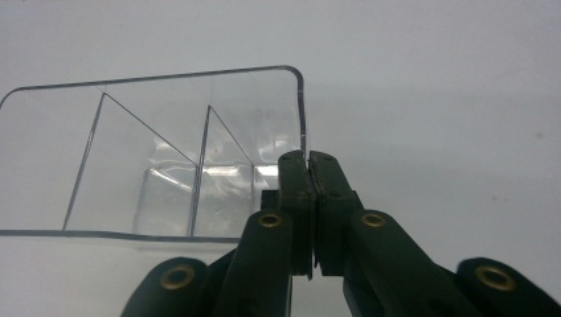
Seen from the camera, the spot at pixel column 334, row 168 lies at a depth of 3.7 inches.
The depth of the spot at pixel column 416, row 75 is 8.4 inches.
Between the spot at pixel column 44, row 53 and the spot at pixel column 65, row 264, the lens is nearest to the spot at pixel column 65, row 264.
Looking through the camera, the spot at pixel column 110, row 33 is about 11.1 inches away.
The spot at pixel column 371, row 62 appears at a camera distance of 8.7 inches.
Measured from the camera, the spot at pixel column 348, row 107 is 8.4 inches away.
